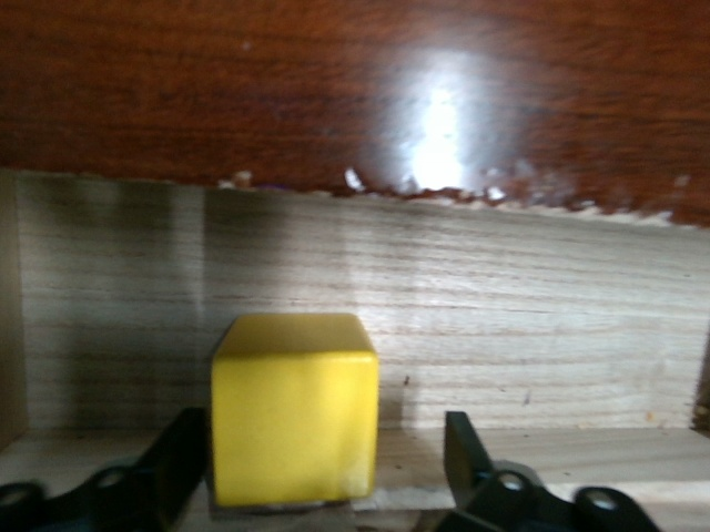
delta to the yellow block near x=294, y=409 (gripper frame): left by 0.8 cm, then up by 2.3 cm, then back by 3.7 cm
